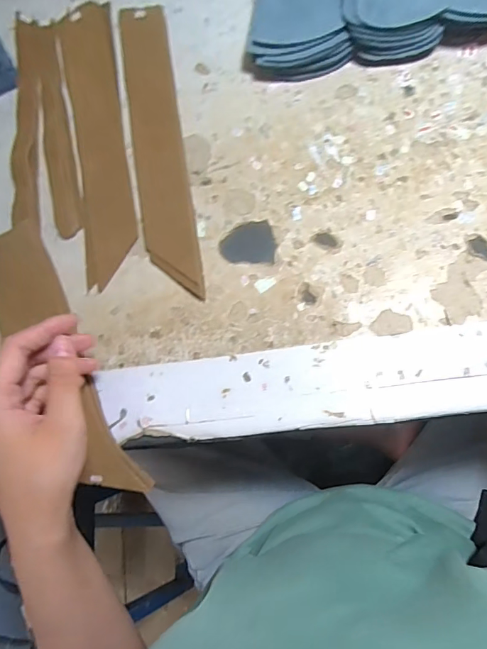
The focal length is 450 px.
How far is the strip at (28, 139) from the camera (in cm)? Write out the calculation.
Edges: (27, 22), (26, 221)
Actual size ≈ 16.8 cm
Apparent size = √((27 - 26)² + (221 - 22)²) = 199 px
Distance = focal length × actual size / apparent size = 450 × 16.8 / 199 = 38.0 cm
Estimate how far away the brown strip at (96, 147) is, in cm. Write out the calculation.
Edges: (81, 6), (112, 278)
Actual size ≈ 22.3 cm
Apparent size = √((112 - 81)² + (278 - 6)²) = 274 px
Distance = focal length × actual size / apparent size = 450 × 22.3 / 274 = 36.6 cm
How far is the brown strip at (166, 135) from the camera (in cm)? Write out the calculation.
Edges: (136, 8), (177, 283)
Actual size ≈ 22.4 cm
Apparent size = √((177 - 136)² + (283 - 8)²) = 278 px
Distance = focal length × actual size / apparent size = 450 × 22.4 / 278 = 36.3 cm
